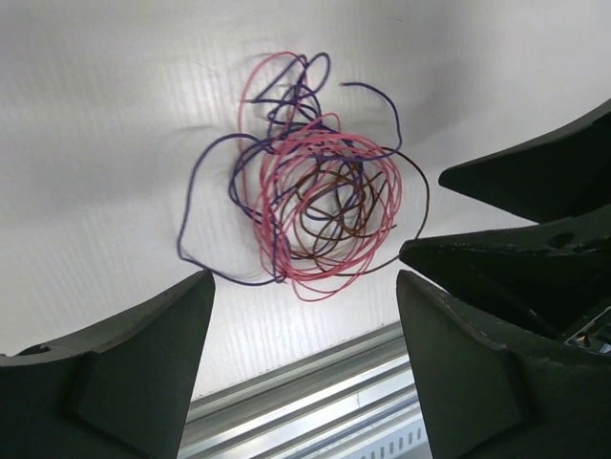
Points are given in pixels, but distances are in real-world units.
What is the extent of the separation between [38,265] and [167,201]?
0.246ft

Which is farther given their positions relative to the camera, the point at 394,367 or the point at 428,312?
the point at 394,367

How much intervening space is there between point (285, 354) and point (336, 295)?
5.9 centimetres

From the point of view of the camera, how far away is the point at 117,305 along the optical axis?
0.738 feet

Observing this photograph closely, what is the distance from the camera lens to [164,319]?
102mm

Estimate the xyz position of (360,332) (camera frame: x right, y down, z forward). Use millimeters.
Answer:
(53, 76, 304)

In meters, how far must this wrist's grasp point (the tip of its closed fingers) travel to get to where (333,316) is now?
0.15

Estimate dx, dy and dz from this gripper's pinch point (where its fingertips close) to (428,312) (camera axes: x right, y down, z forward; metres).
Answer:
(0.042, 0.005, -0.037)

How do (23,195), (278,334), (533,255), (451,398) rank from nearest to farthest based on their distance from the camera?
1. (451,398)
2. (533,255)
3. (23,195)
4. (278,334)

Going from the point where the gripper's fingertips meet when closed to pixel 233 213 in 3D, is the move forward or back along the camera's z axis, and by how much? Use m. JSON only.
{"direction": "forward", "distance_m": 0.081}

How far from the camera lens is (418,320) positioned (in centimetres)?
12.2

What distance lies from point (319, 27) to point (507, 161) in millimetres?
132

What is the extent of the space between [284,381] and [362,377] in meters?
0.07

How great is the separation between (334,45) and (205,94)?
8.2cm

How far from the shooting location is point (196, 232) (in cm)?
22.6

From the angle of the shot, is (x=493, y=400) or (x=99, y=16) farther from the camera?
(x=99, y=16)

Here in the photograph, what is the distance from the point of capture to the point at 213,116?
207 millimetres

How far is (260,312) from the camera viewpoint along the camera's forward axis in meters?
0.26

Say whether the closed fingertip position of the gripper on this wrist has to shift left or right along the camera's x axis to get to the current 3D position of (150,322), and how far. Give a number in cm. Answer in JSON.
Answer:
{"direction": "left", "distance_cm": 3.5}

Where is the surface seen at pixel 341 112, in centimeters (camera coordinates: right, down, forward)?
(2.9, -7.9, 23.3)

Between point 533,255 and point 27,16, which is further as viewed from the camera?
point 27,16

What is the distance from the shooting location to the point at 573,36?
0.28 m

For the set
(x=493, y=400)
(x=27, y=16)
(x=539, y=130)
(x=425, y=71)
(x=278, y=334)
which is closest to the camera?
(x=493, y=400)

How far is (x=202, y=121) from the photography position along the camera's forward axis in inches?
8.11

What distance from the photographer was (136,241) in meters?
0.22

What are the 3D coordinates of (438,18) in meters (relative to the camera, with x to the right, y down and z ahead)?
(0.093, -0.142, 0.235)

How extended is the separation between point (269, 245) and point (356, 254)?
0.228 ft
